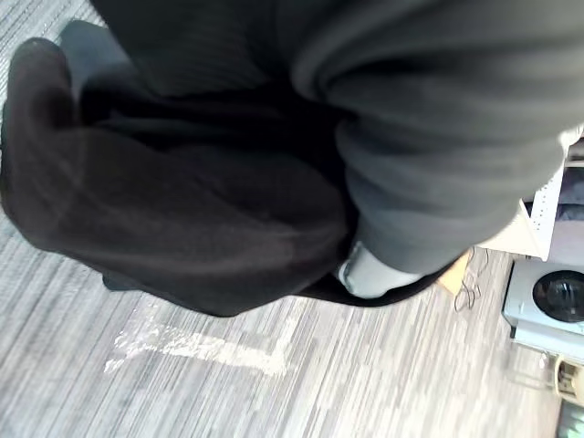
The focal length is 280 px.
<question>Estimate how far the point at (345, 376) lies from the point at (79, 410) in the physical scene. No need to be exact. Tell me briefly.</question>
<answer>The distance from the point at (79, 410) to the point at (345, 376) is 785 millimeters.</answer>
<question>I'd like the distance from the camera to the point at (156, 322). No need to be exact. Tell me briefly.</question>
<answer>In camera coordinates, the point at (156, 322) has a depth of 625 millimeters.</answer>
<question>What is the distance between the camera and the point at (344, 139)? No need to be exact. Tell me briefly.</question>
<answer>The point at (344, 139) lies at roughly 83 millimeters from the camera.</answer>
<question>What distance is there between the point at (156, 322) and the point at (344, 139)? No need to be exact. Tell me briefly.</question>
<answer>Going straight from the point at (156, 322) to the point at (344, 139) covers 681 millimeters.</answer>
